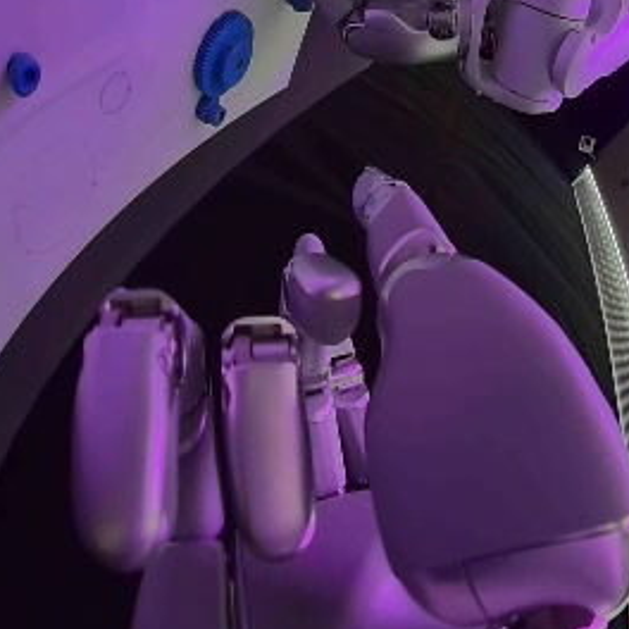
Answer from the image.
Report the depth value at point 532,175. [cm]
173.4 centimetres
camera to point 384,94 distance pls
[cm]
133.4 centimetres
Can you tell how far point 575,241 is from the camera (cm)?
163.6 centimetres
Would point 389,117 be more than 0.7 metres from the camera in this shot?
Yes
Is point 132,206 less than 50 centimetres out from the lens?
Yes
